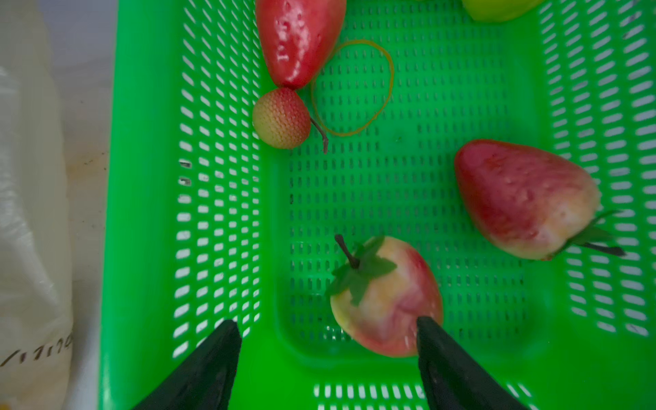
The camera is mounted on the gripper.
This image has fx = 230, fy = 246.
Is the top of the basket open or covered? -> The top of the basket is open.
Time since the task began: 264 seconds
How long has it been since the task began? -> It has been 264 seconds since the task began.
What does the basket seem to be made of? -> Green plastic
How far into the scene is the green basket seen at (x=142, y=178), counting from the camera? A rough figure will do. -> about 84 mm
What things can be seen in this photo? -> There is a green basket holding several red fruits, a small bumpy round fruit, a thin yellowish band and part of something yellow, with a pale bag beside it and two dark gripper tips in front.
